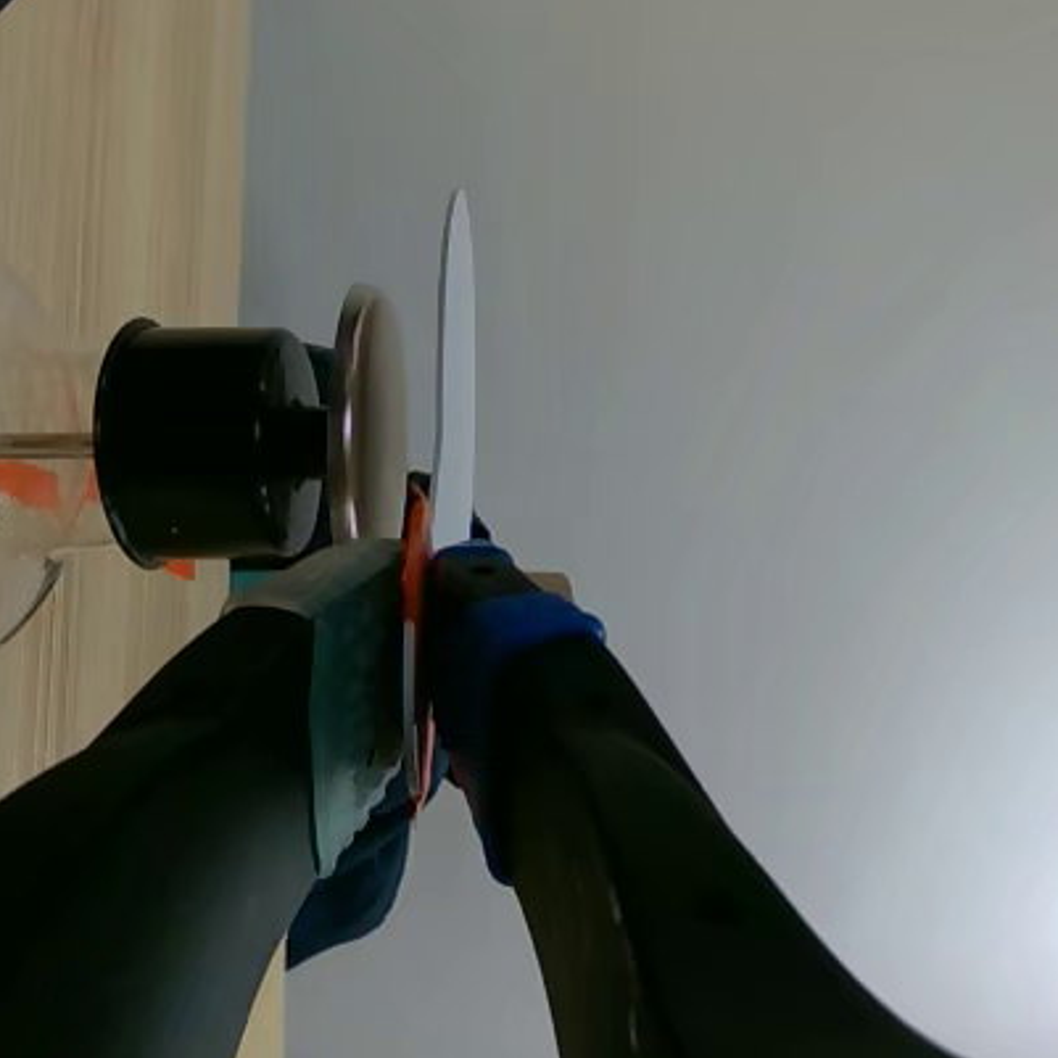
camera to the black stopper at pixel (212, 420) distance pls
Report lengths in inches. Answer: About 5.9 in.
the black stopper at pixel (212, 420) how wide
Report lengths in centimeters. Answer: About 3.3 cm.
